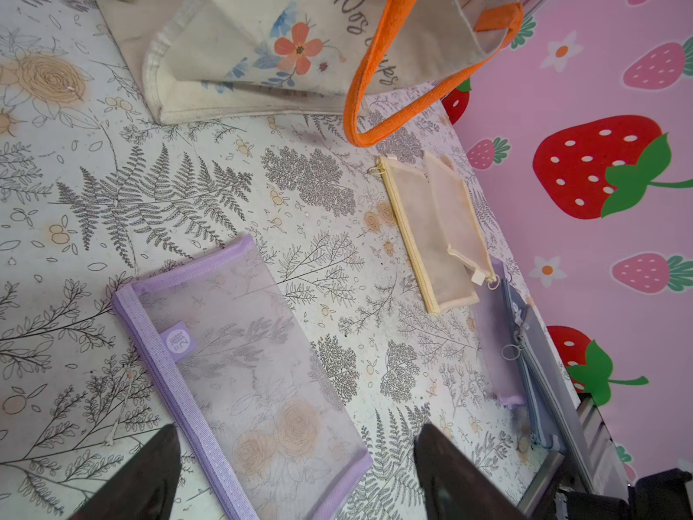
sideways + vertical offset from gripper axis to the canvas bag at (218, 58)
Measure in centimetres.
7.1 centimetres to the left, 12.6 centimetres up
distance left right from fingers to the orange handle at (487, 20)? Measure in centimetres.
16.8 centimetres to the right
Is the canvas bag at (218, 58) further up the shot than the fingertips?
Yes
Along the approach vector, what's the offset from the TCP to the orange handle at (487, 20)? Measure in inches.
About 10.6 inches
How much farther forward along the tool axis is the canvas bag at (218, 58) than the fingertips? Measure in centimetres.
About 23.1 centimetres
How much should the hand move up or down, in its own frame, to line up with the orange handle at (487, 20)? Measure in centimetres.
15.8 centimetres up
